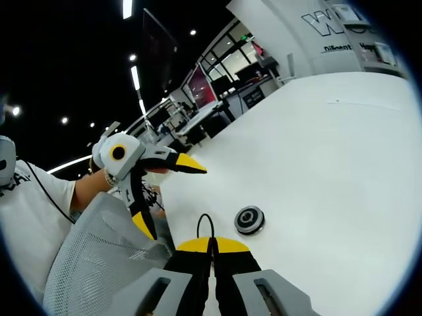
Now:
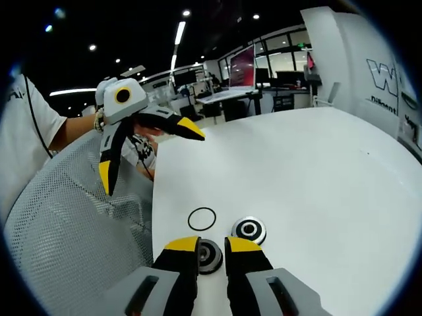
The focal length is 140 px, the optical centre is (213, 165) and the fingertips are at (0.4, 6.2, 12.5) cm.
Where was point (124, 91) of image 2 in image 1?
[117, 149]
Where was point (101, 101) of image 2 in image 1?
[101, 163]
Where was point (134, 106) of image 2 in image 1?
[134, 155]
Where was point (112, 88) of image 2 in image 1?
[105, 149]
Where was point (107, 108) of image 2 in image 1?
[111, 169]
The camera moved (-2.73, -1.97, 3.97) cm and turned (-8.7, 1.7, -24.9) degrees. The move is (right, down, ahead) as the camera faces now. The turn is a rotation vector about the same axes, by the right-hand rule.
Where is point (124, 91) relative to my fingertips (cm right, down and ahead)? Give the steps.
In image 1: (117, 149)
Lens distortion: too large to triangulate
Depth by eye ≈ 16.2 cm
Right of the camera ≈ -13.8 cm
Down from the camera ≈ -11.5 cm
Offset = (right, down, depth) - fingertips = (-13.8, -11.5, 16.2) - (0.4, 6.2, 12.5) = (-14.2, -17.7, 3.7) cm
Between the fingers? no
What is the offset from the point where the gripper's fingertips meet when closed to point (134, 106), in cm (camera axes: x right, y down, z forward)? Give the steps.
In image 1: (134, 155)
Lens distortion: too large to triangulate
Depth by eye ≈ 18.9 cm
Right of the camera ≈ -12.9 cm
Down from the camera ≈ -9.8 cm
Offset = (right, down, depth) - fingertips = (-12.9, -9.8, 18.9) - (0.4, 6.2, 12.5) = (-13.3, -16.0, 6.4) cm
Between the fingers? no
